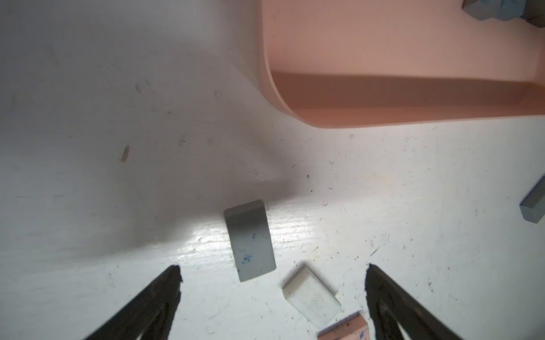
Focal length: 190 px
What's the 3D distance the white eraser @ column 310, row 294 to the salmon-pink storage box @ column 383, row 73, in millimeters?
Just about 152 mm.

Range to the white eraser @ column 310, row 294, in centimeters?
Roughly 13.8 cm.

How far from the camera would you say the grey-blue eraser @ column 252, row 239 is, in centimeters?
It's 11.8 cm away.

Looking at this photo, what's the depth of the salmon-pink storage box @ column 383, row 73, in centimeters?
Around 12.7 cm.

